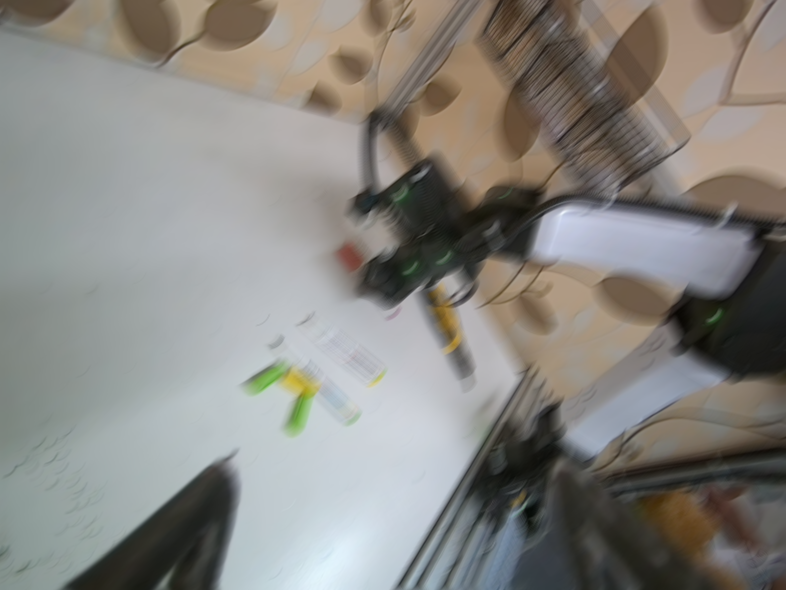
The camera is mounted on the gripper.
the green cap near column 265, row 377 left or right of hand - Left.
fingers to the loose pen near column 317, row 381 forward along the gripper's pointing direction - 25.4 cm.
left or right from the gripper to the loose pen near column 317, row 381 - Left.
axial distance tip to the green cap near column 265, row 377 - 22.5 cm.
